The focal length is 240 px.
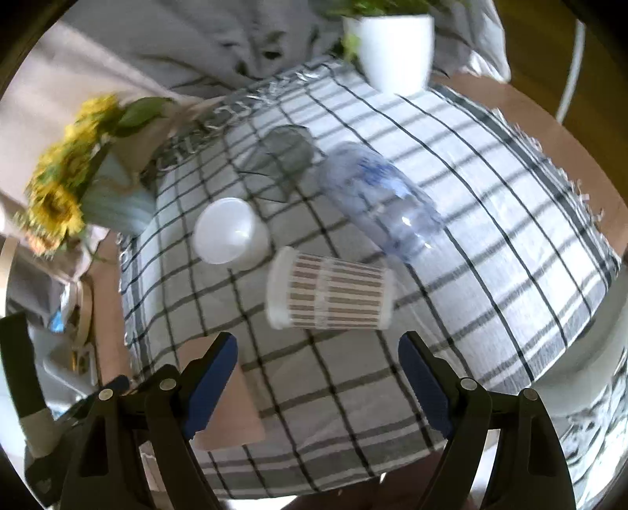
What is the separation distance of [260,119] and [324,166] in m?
0.269

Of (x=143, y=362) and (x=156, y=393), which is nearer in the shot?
(x=156, y=393)

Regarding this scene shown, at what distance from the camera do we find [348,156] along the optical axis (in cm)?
19.9

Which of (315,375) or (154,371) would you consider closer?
(315,375)

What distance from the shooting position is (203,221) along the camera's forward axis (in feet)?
0.731

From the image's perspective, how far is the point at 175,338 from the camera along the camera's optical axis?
26.6 cm

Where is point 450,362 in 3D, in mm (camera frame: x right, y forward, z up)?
(116, 178, -81)

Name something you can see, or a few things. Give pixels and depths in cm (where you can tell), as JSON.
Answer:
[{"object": "clear plastic cup", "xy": [376, 195]}, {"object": "white plant pot", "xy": [397, 51]}, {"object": "dark glass", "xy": [286, 151]}, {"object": "striped paper cup", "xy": [334, 294], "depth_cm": 17.1}, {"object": "white cup", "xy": [230, 232], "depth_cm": 21.5}]

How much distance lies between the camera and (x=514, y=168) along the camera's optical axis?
214mm

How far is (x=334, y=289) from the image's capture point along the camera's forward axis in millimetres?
172

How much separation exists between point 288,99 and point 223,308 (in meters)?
0.390

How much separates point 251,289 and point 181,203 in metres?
0.232

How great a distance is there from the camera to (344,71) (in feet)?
1.193

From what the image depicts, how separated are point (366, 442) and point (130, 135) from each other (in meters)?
0.579

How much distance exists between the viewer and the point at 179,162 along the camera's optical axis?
1.333 feet

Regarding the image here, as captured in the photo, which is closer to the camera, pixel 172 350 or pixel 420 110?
pixel 172 350

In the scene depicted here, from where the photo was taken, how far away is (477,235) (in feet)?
0.679

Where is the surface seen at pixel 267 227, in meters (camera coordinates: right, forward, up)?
(-0.059, 0.279, 0.050)
